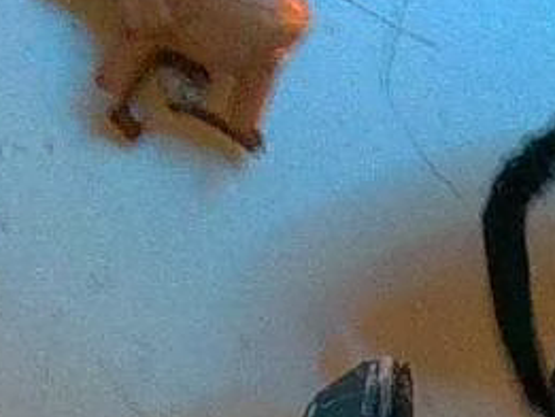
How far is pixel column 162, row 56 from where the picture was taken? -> About 0.128 metres.
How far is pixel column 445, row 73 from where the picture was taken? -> About 0.140 metres.
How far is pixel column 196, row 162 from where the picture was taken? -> About 0.140 metres.
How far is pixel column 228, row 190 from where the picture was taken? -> About 0.144 metres.
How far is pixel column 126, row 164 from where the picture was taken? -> About 0.139 metres.
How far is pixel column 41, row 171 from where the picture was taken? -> About 0.137 metres.
